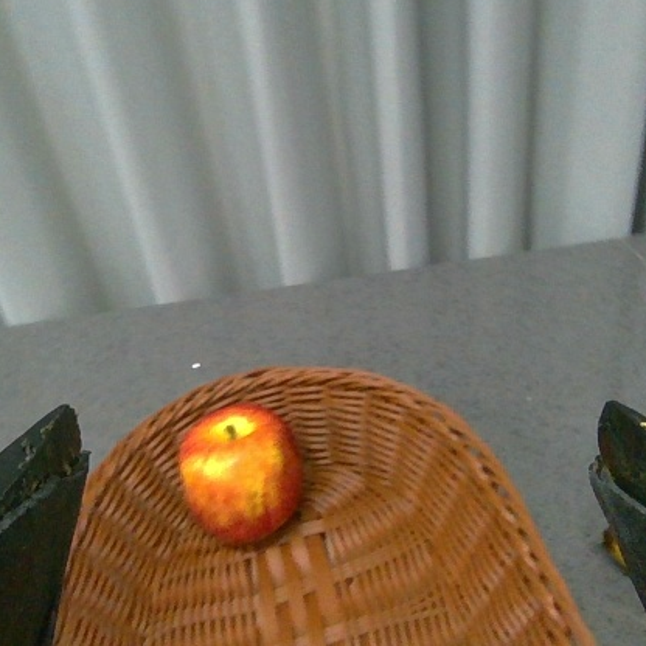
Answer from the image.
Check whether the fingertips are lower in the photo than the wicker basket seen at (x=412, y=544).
No.

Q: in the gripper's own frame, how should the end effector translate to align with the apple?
Left: 2.8cm and down: 17.8cm.

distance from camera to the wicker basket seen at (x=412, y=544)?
34.5cm.

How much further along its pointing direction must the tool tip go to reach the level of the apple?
16.3cm.

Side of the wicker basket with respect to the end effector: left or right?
Right.

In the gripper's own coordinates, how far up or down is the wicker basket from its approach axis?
Down: 23.3cm.

